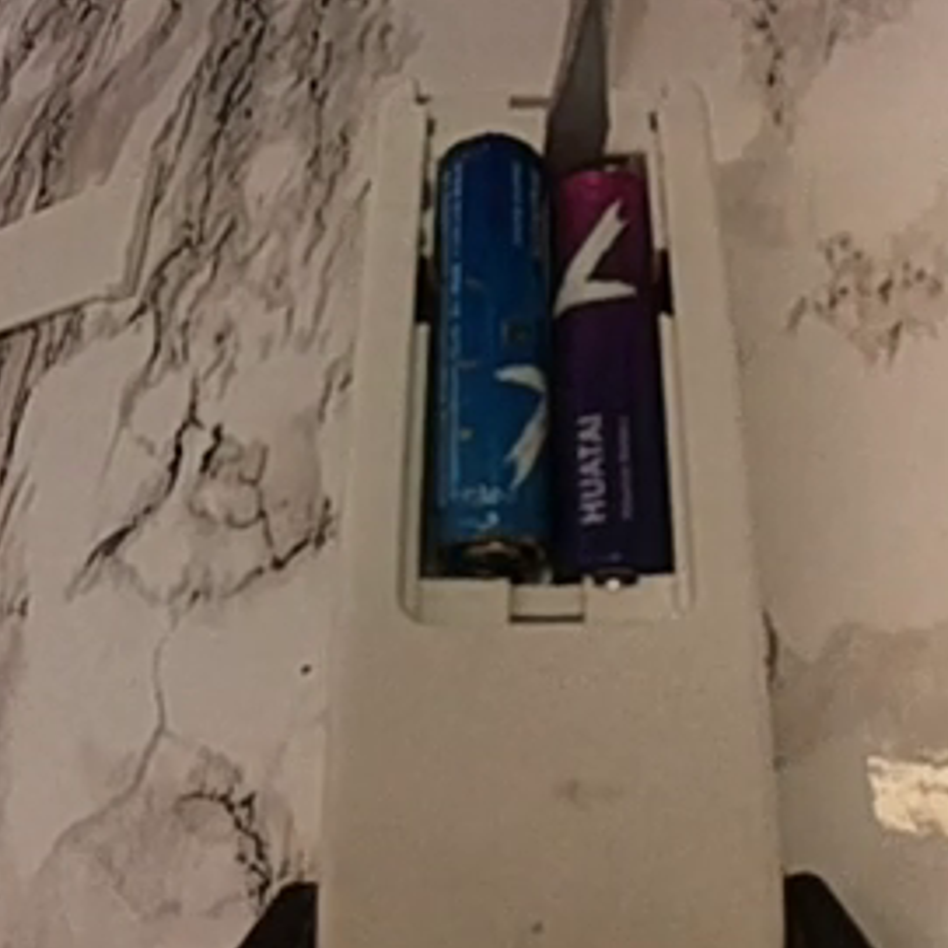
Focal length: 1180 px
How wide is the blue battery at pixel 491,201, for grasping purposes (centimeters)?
1.0 centimeters.
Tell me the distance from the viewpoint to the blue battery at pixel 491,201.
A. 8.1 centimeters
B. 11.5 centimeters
B. 11.5 centimeters
